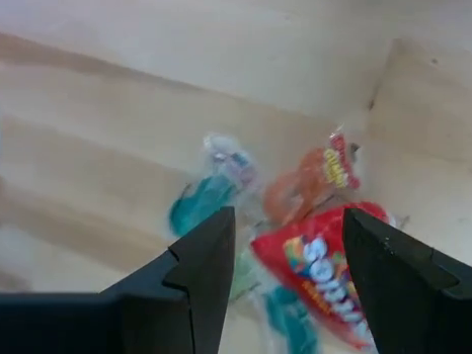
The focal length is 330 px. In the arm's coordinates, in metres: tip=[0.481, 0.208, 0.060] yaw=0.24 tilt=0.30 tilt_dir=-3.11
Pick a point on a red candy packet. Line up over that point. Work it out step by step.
Red candy packet: pixel (301, 252)
Spot straight below the gripper: (322, 176)
Error right in the image: about -0.004 m
Error up in the image: about -0.029 m
Image right, in the arm's axes = (cos(yaw), sin(yaw)) = (cos(0.24), sin(0.24)) = (0.971, 0.238)
Image up, in the arm's axes = (-sin(yaw), cos(yaw)) = (-0.238, 0.971)
Move = error right * image right + error up * image up = -0.004 * (0.971, 0.238) + (-0.029) * (-0.238, 0.971) = (0.003, -0.029) m
New position = tip + move = (0.481, 0.208) + (0.003, -0.029) = (0.484, 0.179) m
Distance to move = sqrt(0.003^2 + (-0.029)^2) = 0.029 m
Lined up before moving (within 0.02 m)? 0.029 >= 0.02, so no
